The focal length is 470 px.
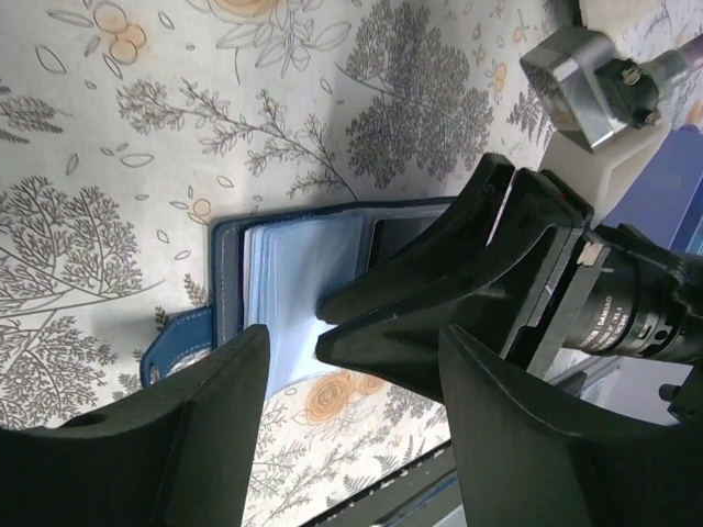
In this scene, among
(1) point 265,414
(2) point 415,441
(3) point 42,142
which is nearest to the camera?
(3) point 42,142

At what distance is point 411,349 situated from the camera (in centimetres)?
21.6

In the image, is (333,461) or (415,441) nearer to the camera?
(333,461)

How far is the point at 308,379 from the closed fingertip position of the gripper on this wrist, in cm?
12.4

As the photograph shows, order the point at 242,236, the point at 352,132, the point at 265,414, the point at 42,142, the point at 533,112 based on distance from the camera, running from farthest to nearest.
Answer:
the point at 533,112
the point at 265,414
the point at 352,132
the point at 242,236
the point at 42,142

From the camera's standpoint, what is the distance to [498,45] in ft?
0.905

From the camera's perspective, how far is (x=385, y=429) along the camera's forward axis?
366 millimetres

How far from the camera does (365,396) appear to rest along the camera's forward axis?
329 millimetres

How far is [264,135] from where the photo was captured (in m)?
0.200

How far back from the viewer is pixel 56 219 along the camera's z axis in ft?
0.529

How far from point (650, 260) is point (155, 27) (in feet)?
0.719

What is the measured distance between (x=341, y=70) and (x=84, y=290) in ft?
0.459

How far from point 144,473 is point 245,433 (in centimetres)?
5.6

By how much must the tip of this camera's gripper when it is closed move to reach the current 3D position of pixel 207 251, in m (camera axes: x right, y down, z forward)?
(-0.063, -0.025, 0.055)

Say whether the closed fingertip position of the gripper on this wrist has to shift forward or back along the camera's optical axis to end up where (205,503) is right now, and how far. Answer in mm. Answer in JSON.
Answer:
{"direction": "back", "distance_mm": 62}

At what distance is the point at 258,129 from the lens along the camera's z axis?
0.198 m

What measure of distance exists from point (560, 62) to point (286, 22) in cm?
10.5

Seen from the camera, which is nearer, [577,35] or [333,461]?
[577,35]

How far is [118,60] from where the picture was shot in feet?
0.509

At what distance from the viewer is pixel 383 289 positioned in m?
0.242

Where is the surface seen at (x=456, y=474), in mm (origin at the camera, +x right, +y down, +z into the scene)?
(113, 228, 501)

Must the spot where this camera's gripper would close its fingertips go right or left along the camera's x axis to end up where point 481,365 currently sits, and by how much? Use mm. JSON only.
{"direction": "right", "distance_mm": 27}

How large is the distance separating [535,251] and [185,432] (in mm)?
146

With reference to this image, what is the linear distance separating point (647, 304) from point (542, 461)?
0.562 ft

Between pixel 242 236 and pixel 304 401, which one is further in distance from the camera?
pixel 304 401

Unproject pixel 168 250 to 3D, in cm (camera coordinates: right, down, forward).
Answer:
(-7.4, -0.5, 19.2)

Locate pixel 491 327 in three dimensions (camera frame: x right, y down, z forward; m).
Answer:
(0.061, 0.028, 0.202)
